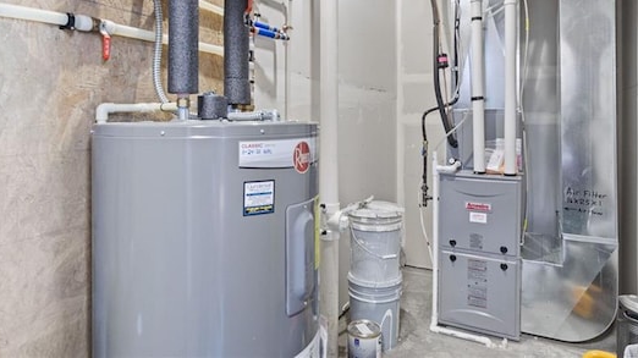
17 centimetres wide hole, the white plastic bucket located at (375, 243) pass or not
Nope.

